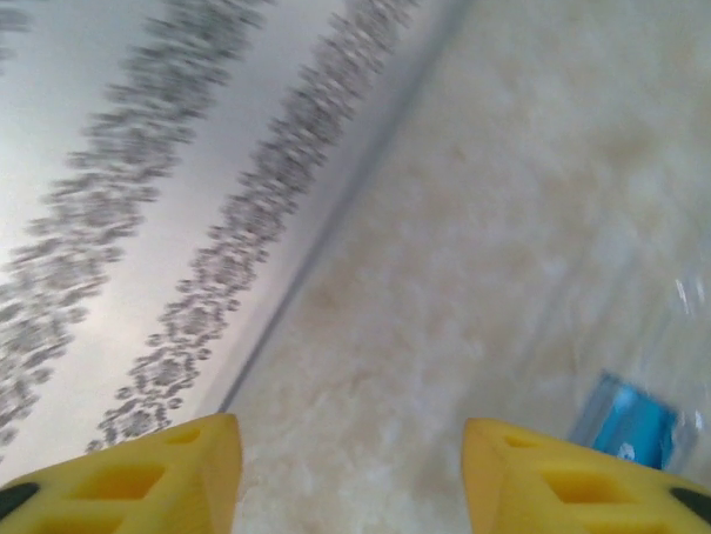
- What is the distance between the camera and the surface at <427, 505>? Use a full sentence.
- Seen from the camera, the surface at <427, 505> lies at a depth of 330 mm.
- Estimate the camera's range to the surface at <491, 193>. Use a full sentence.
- Looking through the camera, the surface at <491, 193> is about 398 mm away.
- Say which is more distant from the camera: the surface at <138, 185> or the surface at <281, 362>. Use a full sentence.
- Between the surface at <138, 185> and the surface at <281, 362>, the one lying at greater depth is the surface at <281, 362>.
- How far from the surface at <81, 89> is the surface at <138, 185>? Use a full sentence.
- The actual distance between the surface at <138, 185> and the surface at <81, 89> is close to 81 mm.
